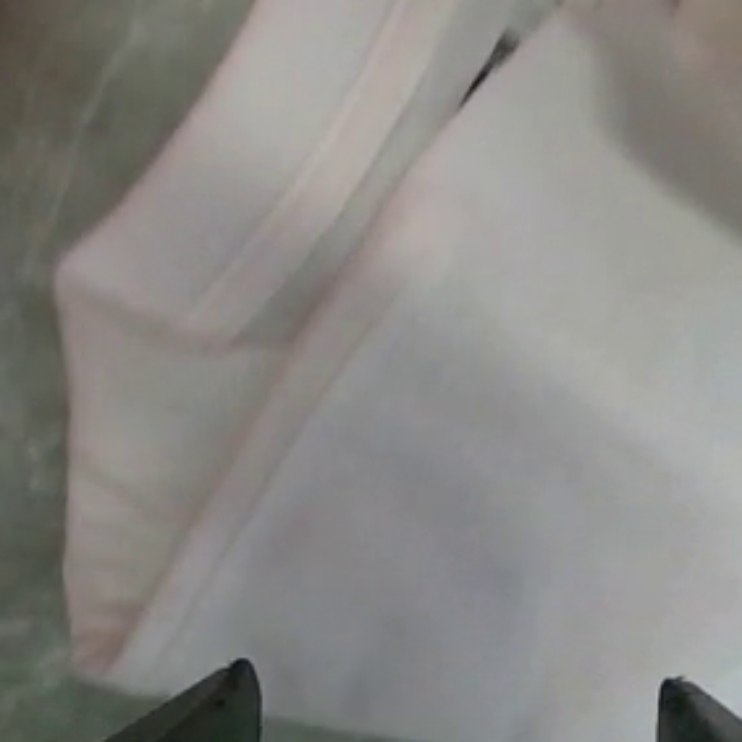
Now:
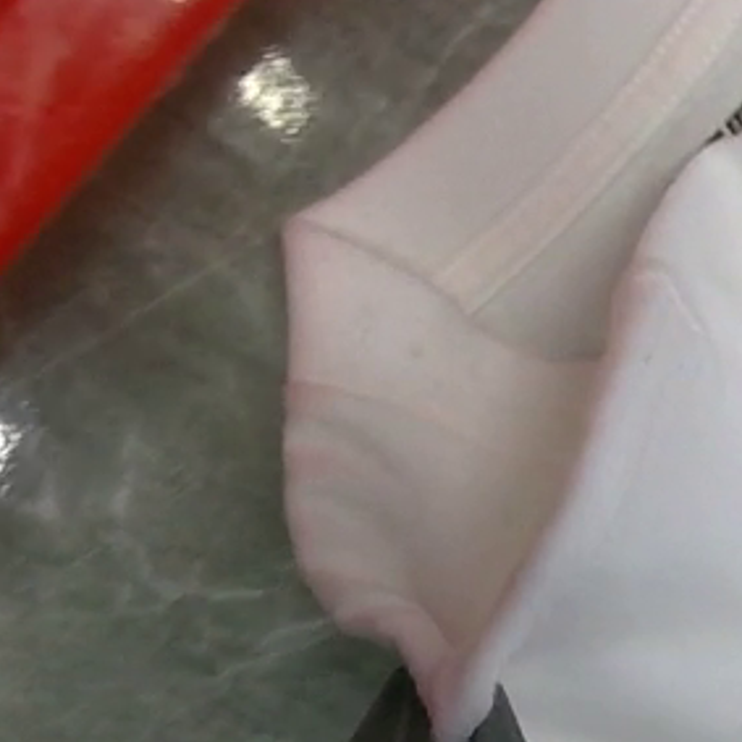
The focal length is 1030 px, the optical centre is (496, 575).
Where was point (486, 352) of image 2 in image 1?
[199, 379]
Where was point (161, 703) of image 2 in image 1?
out of view
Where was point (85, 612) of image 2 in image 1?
out of view
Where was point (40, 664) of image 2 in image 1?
out of view
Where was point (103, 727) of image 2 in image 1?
out of view
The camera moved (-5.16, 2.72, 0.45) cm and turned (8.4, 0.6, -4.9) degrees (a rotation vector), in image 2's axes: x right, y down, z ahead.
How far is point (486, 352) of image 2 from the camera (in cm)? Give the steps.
Match in image 1: (199, 379)
Lens distortion: small
Corrected for the turn = (199, 379) rotated by (-8.4, -0.6, 4.9) degrees = (204, 507)
Disparity in x = 204 - 486 = -282 px
Pixels from centre = 204 - 496 = -292 px
Depth = (focal length * move right - pixels from centre * move ahead) / disparity = (1030 * (-5.16) - (-292) * 0.45) / (-282) = (-5314.8 - (-131.4)) / (-282) = -5183.4 / (-282) = 18.4 cm
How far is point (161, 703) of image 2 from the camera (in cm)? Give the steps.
Match in image 1: out of view, so can't triangulate
Estimated depth: about 19.0 cm
